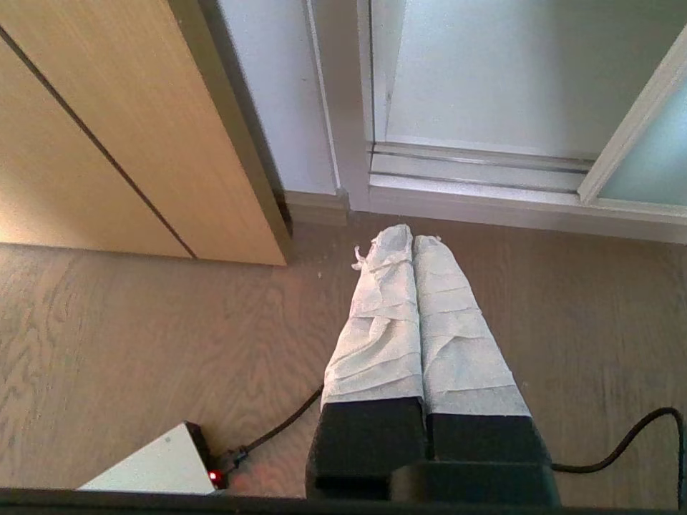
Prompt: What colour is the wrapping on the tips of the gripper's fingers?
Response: The wrapping on the fingertips is white.

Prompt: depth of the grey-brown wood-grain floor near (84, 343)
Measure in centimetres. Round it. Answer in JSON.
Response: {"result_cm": 73}

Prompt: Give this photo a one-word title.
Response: Gripper

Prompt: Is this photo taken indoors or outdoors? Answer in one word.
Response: Indoors

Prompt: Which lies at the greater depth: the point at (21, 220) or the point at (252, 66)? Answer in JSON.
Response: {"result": "point at (21, 220)"}

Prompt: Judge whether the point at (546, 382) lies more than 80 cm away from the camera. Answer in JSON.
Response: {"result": false}

